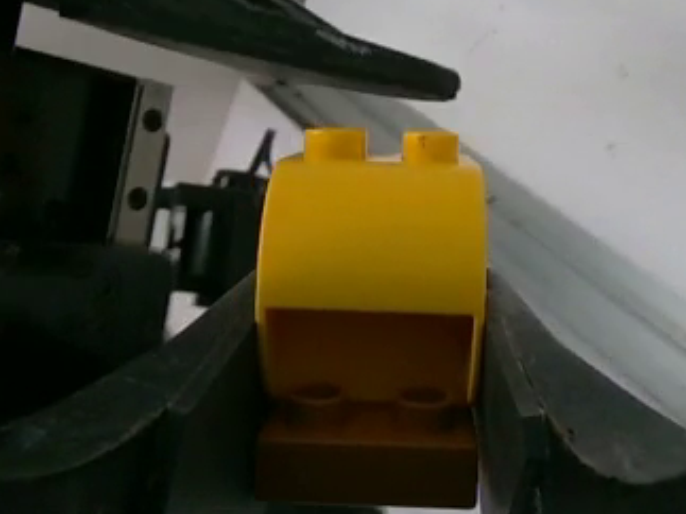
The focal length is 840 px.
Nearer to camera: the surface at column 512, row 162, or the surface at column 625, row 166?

The surface at column 625, row 166.

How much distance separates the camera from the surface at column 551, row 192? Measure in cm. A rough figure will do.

Approximately 46 cm.

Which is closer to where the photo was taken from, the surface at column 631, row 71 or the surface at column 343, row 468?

The surface at column 343, row 468.

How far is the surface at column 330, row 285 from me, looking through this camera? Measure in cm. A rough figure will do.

Approximately 12 cm.

